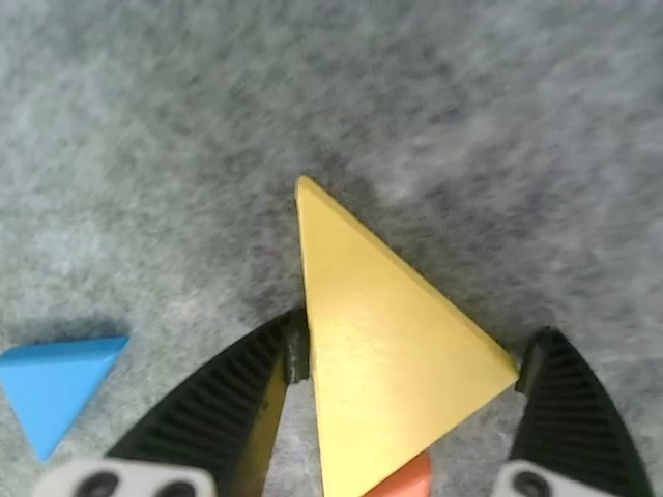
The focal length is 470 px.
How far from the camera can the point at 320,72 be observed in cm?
9.5

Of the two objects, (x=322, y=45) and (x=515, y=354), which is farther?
(x=515, y=354)

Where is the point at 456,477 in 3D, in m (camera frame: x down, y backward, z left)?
(0.066, -0.133, -0.036)

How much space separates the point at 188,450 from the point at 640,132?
104mm

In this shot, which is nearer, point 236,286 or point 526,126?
point 526,126

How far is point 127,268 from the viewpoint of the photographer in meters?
0.116

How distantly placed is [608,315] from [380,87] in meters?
0.074

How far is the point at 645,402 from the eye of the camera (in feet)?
0.386

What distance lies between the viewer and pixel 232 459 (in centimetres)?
7.8

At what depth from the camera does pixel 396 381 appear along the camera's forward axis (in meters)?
0.113

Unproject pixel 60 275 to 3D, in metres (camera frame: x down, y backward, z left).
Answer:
(0.008, -0.119, 0.067)

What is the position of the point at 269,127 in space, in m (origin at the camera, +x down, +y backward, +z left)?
(-0.024, -0.100, 0.012)

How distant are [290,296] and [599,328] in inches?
2.88

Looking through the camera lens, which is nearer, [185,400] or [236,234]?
[185,400]

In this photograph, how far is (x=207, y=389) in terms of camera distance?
0.301 ft

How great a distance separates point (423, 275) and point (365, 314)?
16 mm

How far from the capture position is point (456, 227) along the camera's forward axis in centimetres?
10.5

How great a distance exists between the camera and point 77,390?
0.399 feet

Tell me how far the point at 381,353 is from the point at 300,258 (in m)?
0.029

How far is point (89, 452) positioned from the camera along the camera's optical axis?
5.62 inches

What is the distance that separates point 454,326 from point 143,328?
0.078 m
